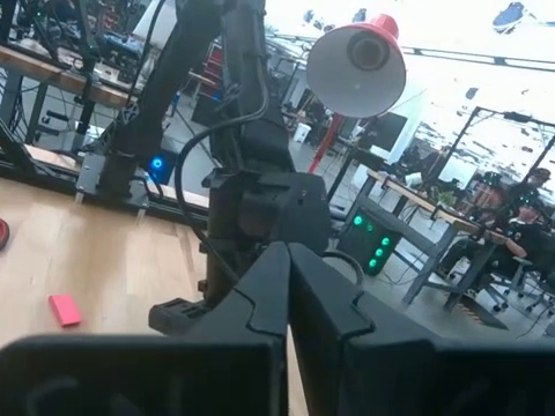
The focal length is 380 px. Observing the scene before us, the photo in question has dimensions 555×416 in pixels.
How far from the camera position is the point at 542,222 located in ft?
12.52

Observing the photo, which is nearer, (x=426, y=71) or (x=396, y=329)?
(x=396, y=329)

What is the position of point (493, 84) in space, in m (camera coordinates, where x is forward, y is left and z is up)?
(4.583, -2.527, 1.451)

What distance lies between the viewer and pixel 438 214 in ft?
11.13

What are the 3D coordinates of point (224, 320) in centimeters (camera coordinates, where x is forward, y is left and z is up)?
(6.3, 0.9, -1.9)

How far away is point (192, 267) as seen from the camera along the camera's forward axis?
0.58m

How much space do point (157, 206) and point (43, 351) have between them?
695 mm

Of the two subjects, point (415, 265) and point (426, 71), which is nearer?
point (415, 265)

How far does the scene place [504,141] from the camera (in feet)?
13.49

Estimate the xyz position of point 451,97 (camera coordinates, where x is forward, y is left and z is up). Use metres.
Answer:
(4.881, -2.183, 1.395)

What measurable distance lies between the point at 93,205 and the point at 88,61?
143.4cm

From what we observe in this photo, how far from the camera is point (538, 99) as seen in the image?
433.3 centimetres

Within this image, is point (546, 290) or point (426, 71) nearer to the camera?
point (546, 290)

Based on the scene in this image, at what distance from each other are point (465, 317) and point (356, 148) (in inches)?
85.31

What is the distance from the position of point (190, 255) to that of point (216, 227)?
26.8 centimetres

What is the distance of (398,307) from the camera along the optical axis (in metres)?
3.21

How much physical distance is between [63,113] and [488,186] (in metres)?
3.88

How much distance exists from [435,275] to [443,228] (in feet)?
1.67

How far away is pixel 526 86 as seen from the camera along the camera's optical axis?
14.476 ft

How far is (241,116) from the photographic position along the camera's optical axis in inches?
14.49

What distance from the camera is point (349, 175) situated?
494.6 cm

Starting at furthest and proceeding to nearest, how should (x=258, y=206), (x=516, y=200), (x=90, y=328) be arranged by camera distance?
(x=516, y=200), (x=90, y=328), (x=258, y=206)

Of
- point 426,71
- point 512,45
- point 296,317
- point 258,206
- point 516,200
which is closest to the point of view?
point 296,317
